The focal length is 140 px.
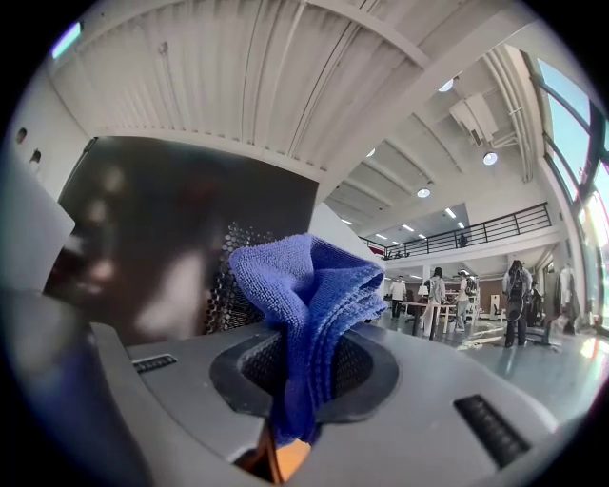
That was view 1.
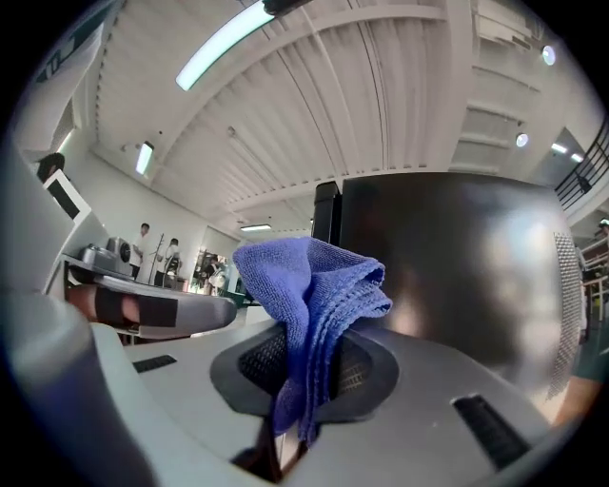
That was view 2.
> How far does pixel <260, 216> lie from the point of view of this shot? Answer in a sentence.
Pixel <260, 216> sits about 12.9 ft away.
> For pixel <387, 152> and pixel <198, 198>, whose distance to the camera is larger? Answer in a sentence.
Pixel <198, 198> is the farther one.
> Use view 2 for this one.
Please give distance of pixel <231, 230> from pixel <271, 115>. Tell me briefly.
About 13.7 ft apart.
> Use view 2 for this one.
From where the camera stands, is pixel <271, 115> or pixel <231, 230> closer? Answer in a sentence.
The nearer one is pixel <271, 115>.
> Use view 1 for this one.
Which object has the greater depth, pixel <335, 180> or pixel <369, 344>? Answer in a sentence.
It would be pixel <335, 180>.
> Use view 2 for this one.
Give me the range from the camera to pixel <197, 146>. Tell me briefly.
5.9 ft or so.
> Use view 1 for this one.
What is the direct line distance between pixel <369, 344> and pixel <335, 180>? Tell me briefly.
Somewhere around 7.6 ft.
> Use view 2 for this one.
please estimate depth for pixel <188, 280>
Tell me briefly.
Maybe 12.0 ft.
